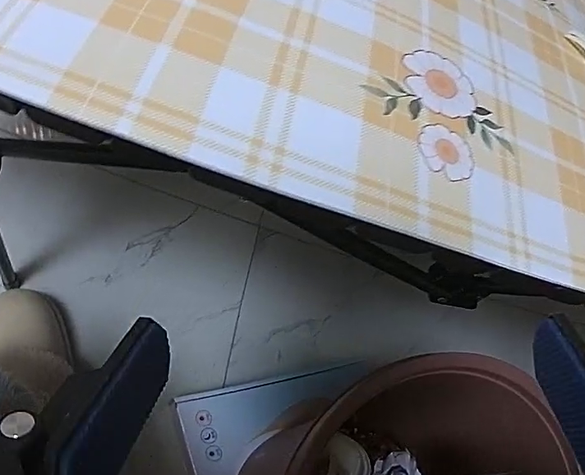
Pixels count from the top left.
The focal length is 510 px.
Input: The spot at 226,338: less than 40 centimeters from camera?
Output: Nope
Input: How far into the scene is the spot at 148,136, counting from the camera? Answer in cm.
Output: Roughly 15.3 centimeters from the viewpoint.
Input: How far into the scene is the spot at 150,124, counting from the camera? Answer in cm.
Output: About 15.5 centimeters.
